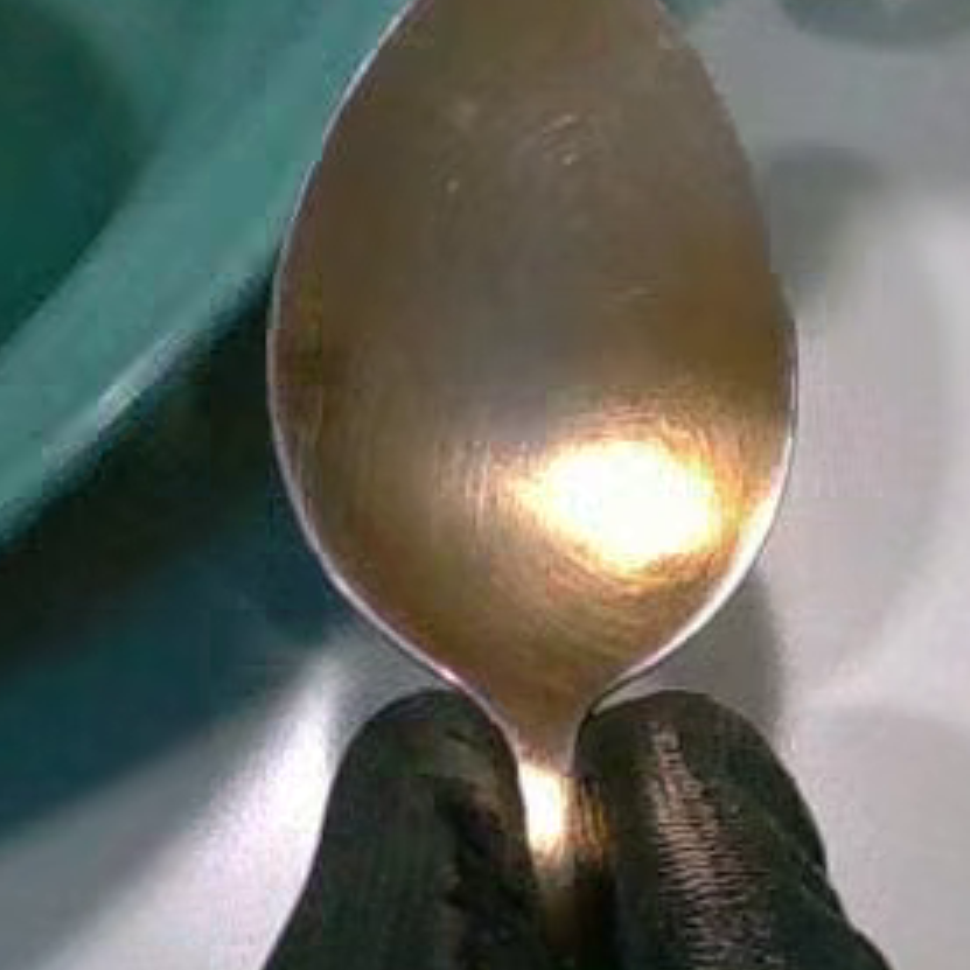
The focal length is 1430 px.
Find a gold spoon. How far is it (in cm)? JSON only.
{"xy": [534, 313], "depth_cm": 11.2}
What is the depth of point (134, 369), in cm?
10.0
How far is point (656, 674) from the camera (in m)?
0.121
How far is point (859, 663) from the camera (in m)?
0.122
